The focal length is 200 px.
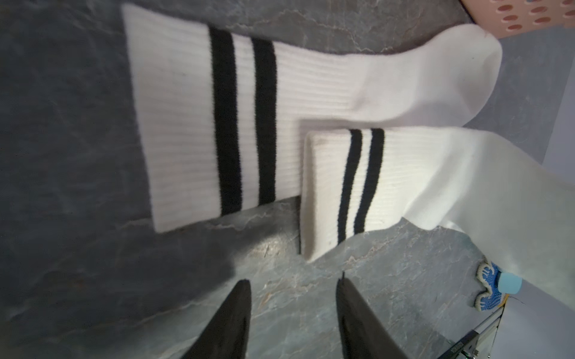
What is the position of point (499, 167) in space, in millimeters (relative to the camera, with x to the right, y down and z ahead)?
(149, -6, 143)

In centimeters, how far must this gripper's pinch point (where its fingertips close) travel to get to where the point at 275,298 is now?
3.2

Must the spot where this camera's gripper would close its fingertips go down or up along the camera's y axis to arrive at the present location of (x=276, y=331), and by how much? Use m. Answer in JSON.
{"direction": "down", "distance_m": 0.040}

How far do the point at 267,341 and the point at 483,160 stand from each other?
0.189 m

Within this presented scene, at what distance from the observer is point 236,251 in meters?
0.103

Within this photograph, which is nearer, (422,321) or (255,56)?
(255,56)

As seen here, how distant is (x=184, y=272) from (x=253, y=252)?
0.033m

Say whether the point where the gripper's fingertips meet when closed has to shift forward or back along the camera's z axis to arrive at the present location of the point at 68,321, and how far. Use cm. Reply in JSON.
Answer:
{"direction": "back", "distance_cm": 2.2}

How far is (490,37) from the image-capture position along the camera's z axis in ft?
0.548

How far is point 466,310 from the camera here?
0.335 metres

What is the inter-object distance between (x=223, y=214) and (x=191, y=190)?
18 mm

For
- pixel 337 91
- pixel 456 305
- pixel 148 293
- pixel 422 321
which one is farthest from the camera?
pixel 456 305

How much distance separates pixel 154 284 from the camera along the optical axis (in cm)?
8.6

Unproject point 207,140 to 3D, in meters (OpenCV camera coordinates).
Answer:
(-0.034, -0.014, 0.085)

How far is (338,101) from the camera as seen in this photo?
113mm

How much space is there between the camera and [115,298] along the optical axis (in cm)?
8.0

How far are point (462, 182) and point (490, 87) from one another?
96mm

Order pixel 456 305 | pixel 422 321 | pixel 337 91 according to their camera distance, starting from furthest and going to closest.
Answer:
pixel 456 305 > pixel 422 321 > pixel 337 91

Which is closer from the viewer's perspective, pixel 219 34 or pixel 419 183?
pixel 219 34

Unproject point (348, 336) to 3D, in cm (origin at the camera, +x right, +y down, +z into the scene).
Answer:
(2.4, 6.0, 8.1)

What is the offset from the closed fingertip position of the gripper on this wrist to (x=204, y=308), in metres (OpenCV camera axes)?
(-0.042, 0.010, 0.004)

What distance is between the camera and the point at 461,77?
6.55 inches

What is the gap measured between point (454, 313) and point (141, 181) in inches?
16.78

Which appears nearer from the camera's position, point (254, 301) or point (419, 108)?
point (254, 301)

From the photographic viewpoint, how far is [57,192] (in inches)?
2.61

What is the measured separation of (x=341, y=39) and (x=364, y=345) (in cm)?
13.1

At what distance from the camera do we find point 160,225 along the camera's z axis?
0.273 ft
